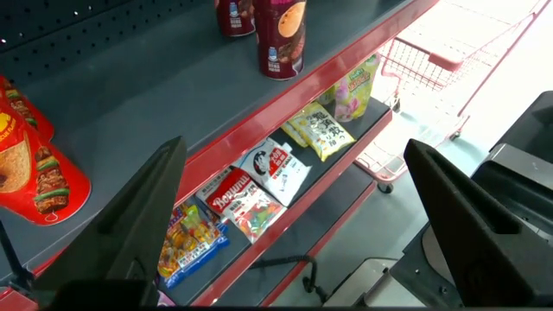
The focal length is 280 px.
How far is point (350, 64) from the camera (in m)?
0.458
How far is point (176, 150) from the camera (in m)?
0.116
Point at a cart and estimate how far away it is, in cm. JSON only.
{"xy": [444, 55], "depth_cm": 76.5}
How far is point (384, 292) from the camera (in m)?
0.334
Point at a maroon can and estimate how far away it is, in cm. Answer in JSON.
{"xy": [279, 14], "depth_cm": 33.6}
